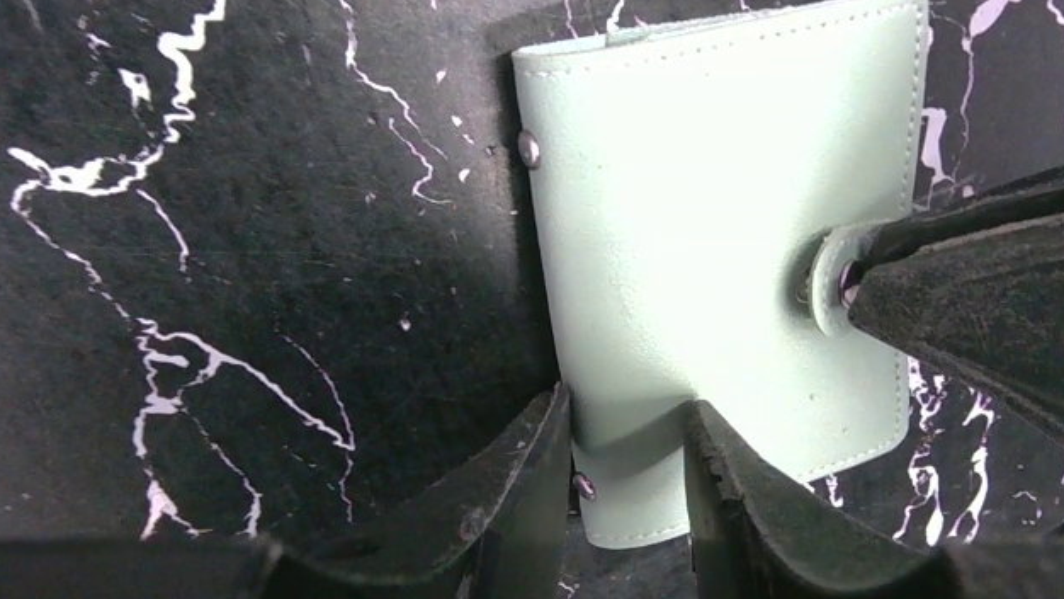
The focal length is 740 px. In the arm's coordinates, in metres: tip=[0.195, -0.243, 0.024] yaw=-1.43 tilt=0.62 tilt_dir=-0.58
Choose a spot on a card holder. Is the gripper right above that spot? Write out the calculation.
Card holder: pixel (711, 194)
Where the gripper would land: (622, 407)
Gap right in the picture ≈ 0.014 m
Gap up in the picture ≈ 0.044 m
Picture right, in the arm's axes = (cos(yaw), sin(yaw)) = (cos(-1.43), sin(-1.43)) = (0.140, -0.990)
Picture up, in the arm's axes = (-sin(yaw), cos(yaw)) = (0.990, 0.140)
Move = gap right × picture right + gap up × picture up = 0.014 × (0.140, -0.990) + 0.044 × (0.990, 0.140) = (0.046, -0.008) m
Target = tip + move = (0.195, -0.243) + (0.046, -0.008) = (0.241, -0.251) m
Distance to move = √(0.046² + (-0.008)²) = 0.047 m
Lined up (within 0.02 m)? 0.047 ≥ 0.02, so no
